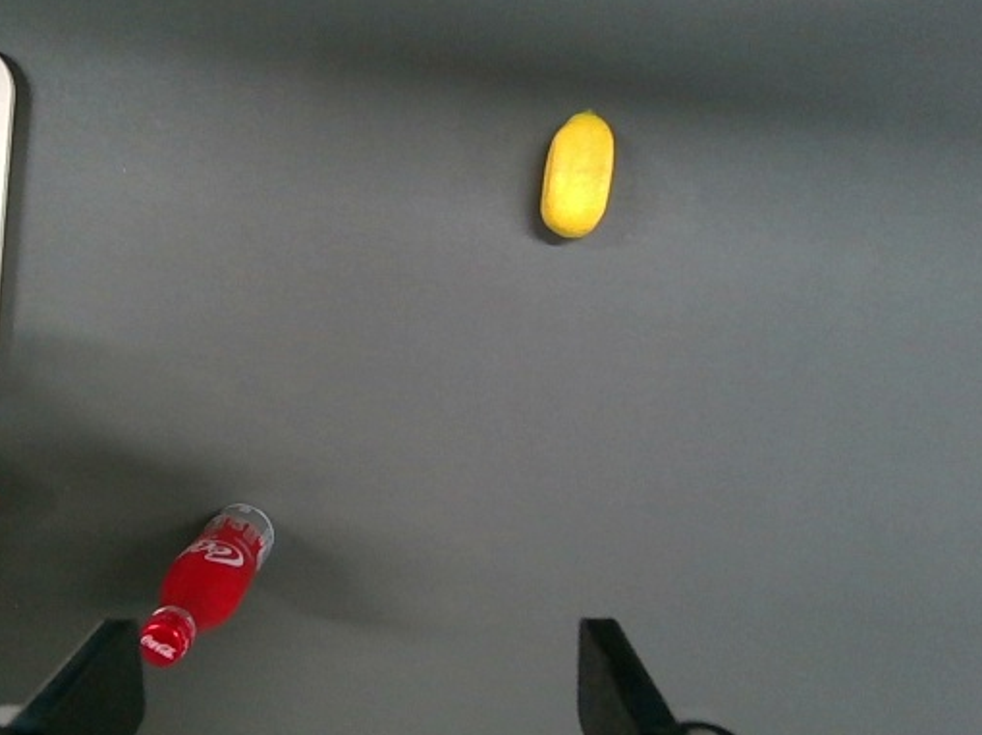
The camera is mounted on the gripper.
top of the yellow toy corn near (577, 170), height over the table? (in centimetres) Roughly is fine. 5
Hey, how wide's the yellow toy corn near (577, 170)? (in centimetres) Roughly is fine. 5
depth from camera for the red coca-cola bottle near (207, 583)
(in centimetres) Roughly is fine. 48
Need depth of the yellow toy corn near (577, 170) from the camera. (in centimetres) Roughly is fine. 52
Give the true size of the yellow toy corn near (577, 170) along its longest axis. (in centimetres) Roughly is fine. 9
